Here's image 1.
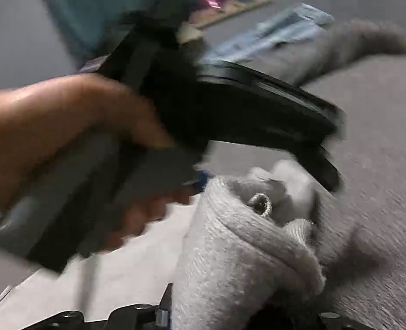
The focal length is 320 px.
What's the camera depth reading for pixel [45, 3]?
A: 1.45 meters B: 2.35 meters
B
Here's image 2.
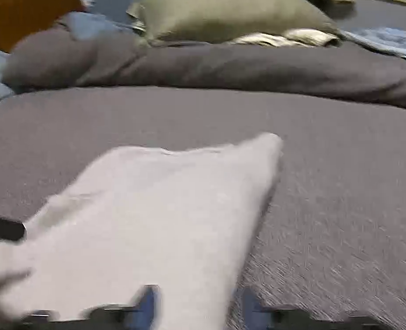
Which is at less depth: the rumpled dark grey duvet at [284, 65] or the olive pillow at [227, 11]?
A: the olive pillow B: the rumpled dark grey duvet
B
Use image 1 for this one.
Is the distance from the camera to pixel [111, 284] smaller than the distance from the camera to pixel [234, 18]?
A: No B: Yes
B
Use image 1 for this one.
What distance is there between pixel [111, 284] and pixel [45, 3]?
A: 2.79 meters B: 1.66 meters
A
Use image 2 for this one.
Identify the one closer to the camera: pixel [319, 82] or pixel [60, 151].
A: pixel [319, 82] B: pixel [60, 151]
B
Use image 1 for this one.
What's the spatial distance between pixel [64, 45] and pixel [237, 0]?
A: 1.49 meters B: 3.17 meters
A
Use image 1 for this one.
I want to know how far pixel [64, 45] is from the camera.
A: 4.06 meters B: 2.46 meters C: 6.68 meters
B
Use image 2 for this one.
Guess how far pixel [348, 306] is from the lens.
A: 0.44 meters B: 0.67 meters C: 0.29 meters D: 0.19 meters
C
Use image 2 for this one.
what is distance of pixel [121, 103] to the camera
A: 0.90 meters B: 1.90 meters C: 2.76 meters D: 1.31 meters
A
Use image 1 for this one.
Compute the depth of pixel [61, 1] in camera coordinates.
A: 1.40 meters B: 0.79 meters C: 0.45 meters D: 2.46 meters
D
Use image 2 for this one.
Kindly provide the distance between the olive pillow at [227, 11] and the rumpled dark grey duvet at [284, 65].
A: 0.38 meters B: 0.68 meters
A
